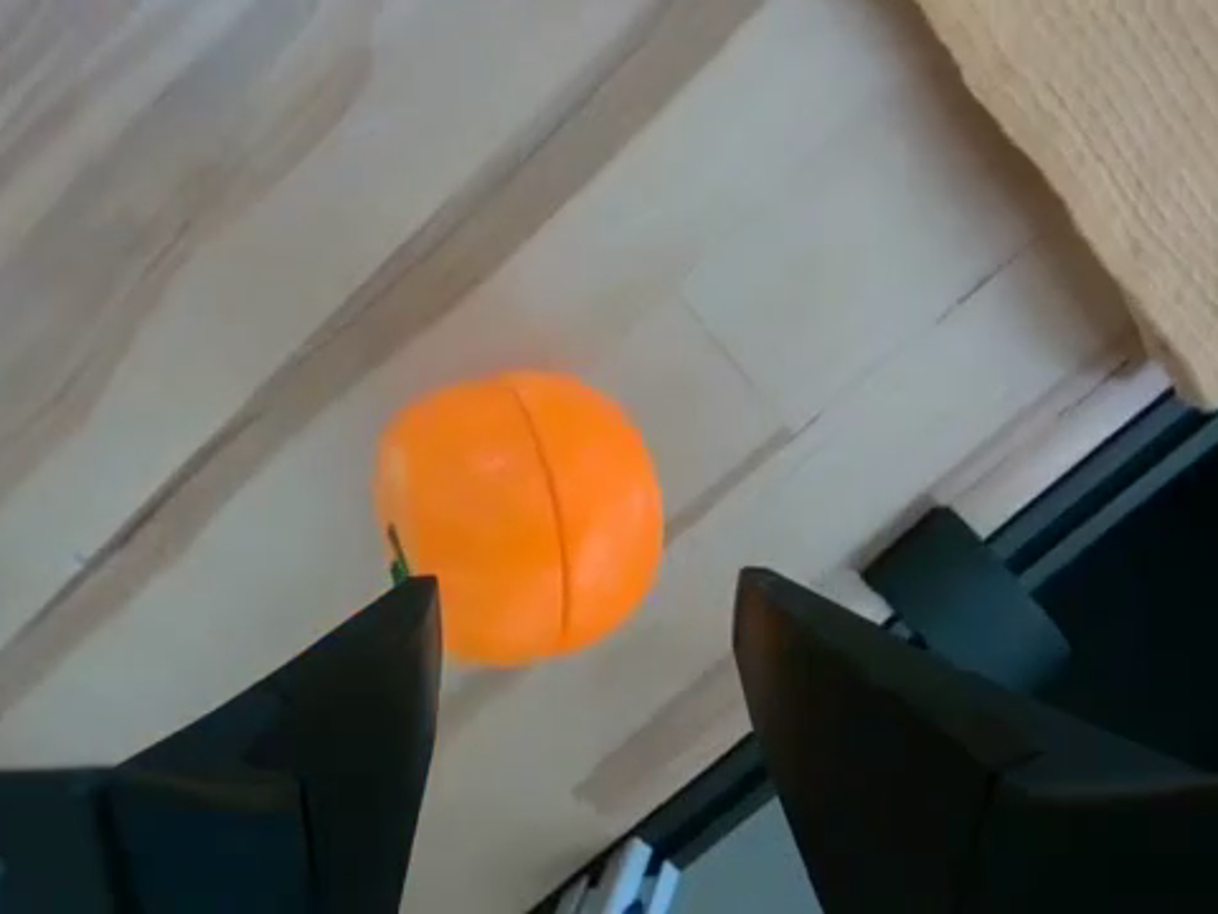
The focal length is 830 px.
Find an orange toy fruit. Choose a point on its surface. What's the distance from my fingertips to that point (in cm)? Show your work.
Where the fingertips would meet: at (584, 610), depth: about 11.0 cm
Orange toy fruit: at (518, 503), depth: about 12.7 cm
Ahead = object depth - fingertip depth = 12.7 - 11.0 = 1.7 cm
Right of the fingertips: about -0.8 cm
Down from the fingertips: about -1.3 cm
Distance = sqrt(ahead^2 + right^2 + down^2) = sqrt(1.7^2 + (-0.8)^2 + (-1.3)^2) = 2.3 cm
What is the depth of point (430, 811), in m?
0.206
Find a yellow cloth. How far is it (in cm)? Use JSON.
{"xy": [1145, 92], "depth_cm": 14.6}
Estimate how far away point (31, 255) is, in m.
0.153
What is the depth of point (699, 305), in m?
0.169
